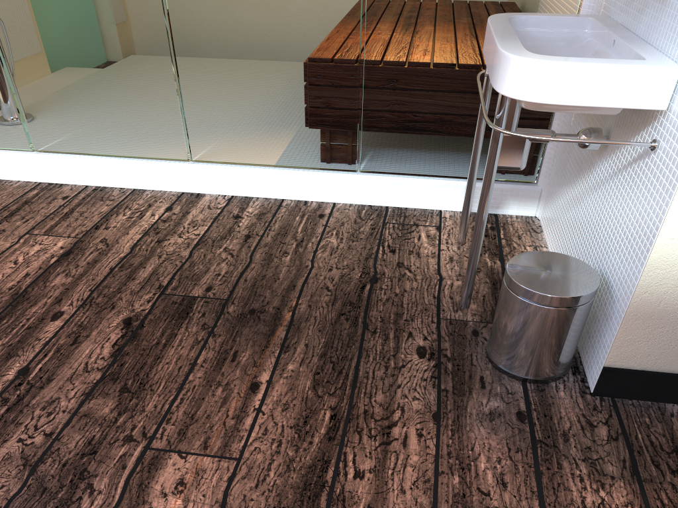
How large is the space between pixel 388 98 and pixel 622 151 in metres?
0.93

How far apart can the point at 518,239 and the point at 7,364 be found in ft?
5.48

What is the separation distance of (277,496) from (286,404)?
0.26 metres

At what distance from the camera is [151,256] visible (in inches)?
78.9

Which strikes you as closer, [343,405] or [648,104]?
[648,104]

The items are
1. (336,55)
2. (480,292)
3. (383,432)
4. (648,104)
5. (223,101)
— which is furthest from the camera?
(223,101)

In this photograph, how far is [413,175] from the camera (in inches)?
90.6

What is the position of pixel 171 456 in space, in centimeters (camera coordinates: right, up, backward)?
(-37, -40, -130)

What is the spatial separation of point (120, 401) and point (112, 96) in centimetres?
136

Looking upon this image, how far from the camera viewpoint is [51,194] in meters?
2.42

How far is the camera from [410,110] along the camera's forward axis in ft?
7.02

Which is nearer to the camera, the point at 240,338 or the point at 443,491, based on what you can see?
the point at 443,491

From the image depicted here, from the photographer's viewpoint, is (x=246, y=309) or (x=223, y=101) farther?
(x=223, y=101)

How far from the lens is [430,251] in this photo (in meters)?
2.05

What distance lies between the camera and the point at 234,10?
2034 millimetres

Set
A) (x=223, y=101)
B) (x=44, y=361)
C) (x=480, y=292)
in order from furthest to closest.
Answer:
(x=223, y=101)
(x=480, y=292)
(x=44, y=361)

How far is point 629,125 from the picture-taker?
1392 mm

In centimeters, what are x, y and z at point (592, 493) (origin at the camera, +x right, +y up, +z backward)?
(53, -45, -123)

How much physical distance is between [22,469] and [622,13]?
6.00 feet

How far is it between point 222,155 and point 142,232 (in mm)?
463

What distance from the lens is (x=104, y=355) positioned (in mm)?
1570

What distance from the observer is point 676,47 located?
1182mm

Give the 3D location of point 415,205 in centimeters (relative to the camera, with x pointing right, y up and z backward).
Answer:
(30, 29, -233)
